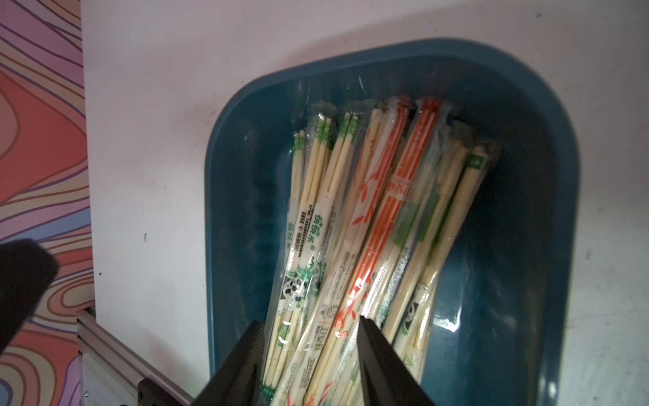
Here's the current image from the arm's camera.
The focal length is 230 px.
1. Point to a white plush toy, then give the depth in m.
The camera can't see the white plush toy from here.
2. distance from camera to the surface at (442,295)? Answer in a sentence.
I'd estimate 0.143 m.
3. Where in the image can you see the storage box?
(229,196)
